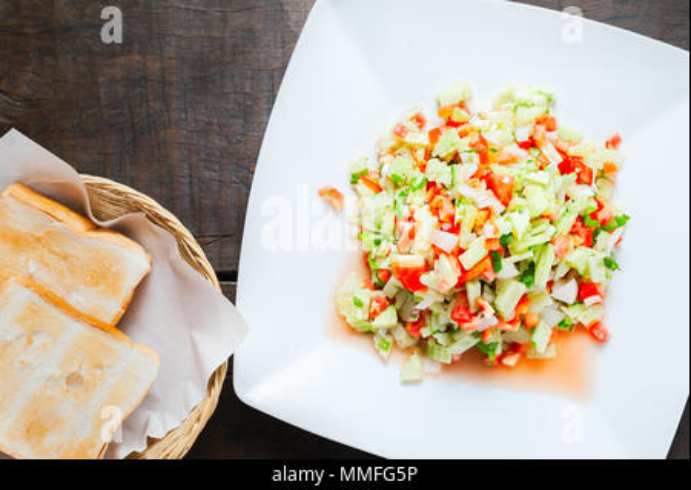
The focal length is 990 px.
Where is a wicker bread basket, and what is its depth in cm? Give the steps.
Pixel: (192, 252)
Edges: (134, 191), (189, 449)
Size in the image = √((189 - 134)² + (449 - 191)²) = 264 px
Actual size ≈ 17.5 cm
Distance from the camera = focal length × actual size / size in the image = 990 × 17.5 / 264 = 65.6 cm
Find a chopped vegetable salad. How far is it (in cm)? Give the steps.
Pixel: (484, 234)
Edges: (373, 341), (616, 135)
Size in the image = √((616 - 373)² + (341 - 135)²) = 319 px
Actual size ≈ 21.6 cm
Distance from the camera = focal length × actual size / size in the image = 990 × 21.6 / 319 = 67.0 cm
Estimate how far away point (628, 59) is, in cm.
70.0
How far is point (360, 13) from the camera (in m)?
0.69
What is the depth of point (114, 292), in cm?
66.4
